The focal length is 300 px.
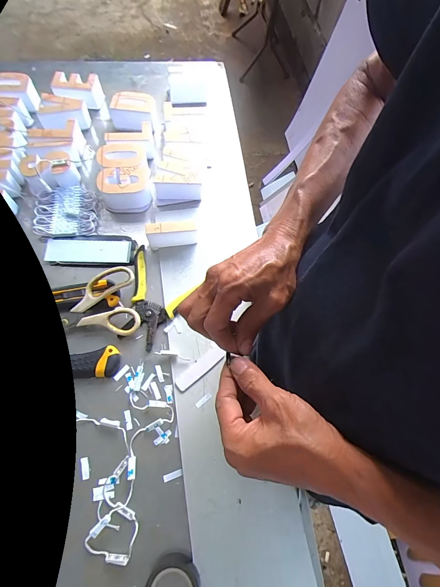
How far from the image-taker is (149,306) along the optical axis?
469 millimetres

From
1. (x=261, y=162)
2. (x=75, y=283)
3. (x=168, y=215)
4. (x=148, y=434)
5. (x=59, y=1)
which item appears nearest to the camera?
(x=148, y=434)

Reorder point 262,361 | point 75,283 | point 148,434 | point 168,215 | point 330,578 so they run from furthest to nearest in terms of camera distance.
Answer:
point 330,578
point 168,215
point 75,283
point 148,434
point 262,361

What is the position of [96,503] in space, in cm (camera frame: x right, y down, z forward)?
(-15.2, 25.9, 37.1)

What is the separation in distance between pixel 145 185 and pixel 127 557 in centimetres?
52.5

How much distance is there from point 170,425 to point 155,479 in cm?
6.4

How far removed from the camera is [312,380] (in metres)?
0.26

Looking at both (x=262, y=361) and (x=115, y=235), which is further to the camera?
(x=115, y=235)

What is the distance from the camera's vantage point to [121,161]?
0.53 meters

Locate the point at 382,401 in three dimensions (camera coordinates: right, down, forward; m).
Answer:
(0.115, 0.077, 0.214)

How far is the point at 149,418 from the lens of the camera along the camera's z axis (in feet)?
1.34

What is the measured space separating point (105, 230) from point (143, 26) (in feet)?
7.01

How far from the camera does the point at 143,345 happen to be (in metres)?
0.45

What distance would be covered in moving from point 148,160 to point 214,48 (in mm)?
1976

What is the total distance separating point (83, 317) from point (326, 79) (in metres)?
1.69

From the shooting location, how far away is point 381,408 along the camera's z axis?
8.44 inches

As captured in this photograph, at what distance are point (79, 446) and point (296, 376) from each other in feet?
0.99

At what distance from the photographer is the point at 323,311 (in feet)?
0.84

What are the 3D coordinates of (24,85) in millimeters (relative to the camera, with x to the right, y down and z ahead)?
(-391, -415, 602)

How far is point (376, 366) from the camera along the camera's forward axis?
21.6cm

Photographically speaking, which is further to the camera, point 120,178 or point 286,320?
point 120,178

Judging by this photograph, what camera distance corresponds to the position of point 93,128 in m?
0.62

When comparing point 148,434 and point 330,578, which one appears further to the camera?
point 330,578
